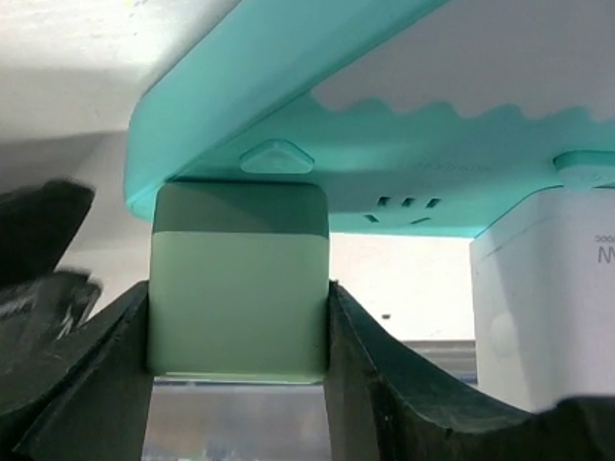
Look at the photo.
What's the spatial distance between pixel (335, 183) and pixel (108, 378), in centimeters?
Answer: 7.6
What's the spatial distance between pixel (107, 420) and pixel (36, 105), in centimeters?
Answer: 10.8
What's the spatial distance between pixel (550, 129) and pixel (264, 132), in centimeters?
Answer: 6.2
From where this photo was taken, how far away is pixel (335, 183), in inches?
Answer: 5.9
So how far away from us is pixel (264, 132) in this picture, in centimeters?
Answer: 12.9
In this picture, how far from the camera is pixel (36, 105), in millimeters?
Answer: 166
